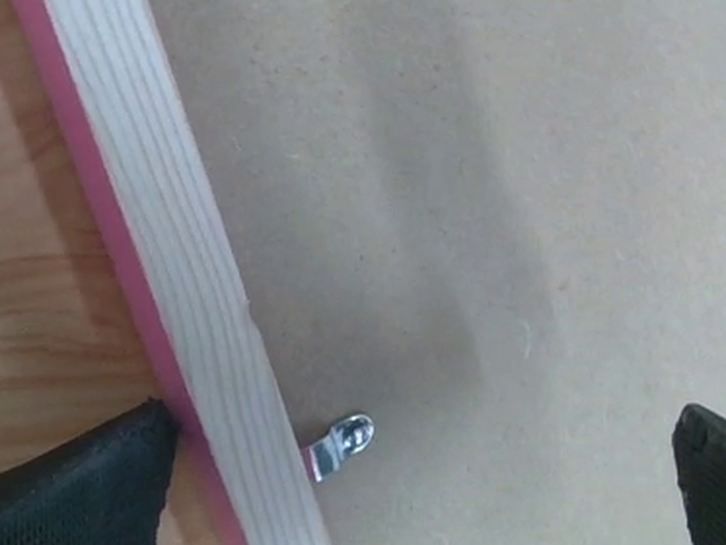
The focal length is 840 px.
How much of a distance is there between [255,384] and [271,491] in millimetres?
21

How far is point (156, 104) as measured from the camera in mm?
134

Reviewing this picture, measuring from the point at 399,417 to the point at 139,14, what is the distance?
0.090 m

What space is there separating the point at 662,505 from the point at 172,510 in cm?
13.6

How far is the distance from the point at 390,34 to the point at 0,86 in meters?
0.068

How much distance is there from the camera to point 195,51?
141 mm

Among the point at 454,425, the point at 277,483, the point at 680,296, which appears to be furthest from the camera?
the point at 680,296

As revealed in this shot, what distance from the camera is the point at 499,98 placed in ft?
0.572

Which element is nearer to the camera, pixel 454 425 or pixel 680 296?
pixel 454 425

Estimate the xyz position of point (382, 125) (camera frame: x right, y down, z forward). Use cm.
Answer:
(0.4, -2.8, 16.1)

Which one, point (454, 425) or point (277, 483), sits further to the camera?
point (454, 425)

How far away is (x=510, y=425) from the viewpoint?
0.188m

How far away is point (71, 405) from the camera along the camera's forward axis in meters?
0.144

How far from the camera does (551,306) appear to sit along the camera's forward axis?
0.190 metres

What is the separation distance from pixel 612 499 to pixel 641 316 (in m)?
0.048

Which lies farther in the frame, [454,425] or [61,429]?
[454,425]

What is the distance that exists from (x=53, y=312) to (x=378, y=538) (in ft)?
0.260

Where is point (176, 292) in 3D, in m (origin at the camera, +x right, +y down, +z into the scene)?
(-0.030, 0.003, 0.139)

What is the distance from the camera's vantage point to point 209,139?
0.144 meters

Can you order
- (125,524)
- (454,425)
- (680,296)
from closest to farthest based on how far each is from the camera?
(125,524), (454,425), (680,296)

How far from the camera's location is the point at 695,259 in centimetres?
21.6

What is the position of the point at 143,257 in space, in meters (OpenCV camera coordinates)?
(-0.035, -0.002, 0.136)

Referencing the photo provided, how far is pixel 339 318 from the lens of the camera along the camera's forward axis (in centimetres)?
16.2
